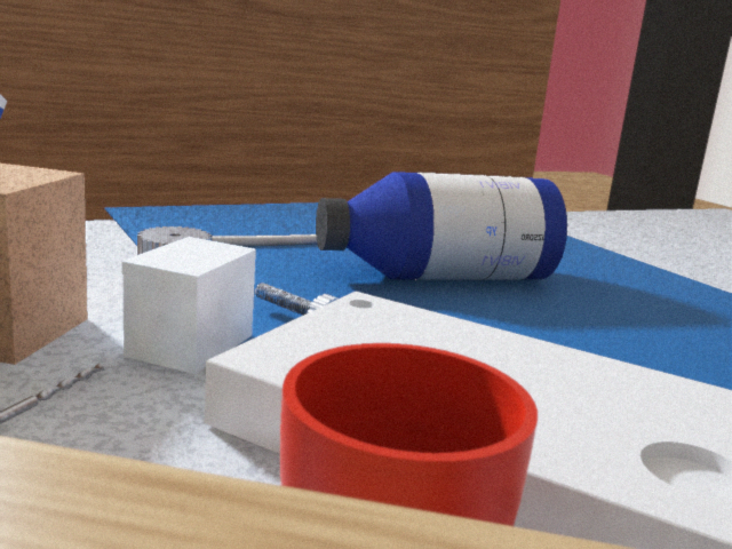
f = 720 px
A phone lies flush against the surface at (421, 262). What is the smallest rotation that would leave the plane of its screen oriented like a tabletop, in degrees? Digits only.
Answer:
63
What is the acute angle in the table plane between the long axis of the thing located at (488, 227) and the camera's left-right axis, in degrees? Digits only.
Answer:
16
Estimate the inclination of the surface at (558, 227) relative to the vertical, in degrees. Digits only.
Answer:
17
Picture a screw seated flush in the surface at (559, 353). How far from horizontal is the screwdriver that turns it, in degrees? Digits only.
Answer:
90
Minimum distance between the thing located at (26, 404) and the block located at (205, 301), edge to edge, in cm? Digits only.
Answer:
1.4
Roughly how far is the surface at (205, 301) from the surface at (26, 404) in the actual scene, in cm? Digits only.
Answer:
7.2
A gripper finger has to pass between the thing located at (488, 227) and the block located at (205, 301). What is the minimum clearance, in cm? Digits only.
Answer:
8.7
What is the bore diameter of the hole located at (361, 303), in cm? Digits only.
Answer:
1.1
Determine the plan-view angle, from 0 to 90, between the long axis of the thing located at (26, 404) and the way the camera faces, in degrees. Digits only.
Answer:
21
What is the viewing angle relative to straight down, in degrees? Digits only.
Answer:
73
